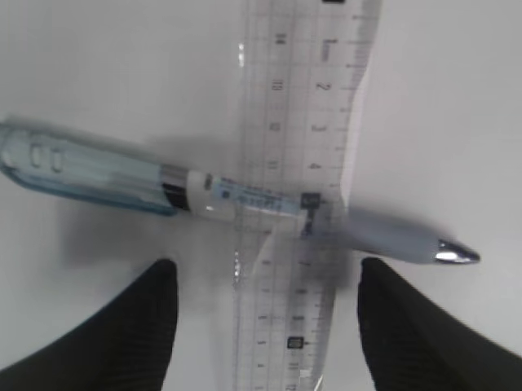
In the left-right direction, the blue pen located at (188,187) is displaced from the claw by 2.1 centimetres to the left.
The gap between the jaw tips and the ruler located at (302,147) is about 4.5 centimetres.
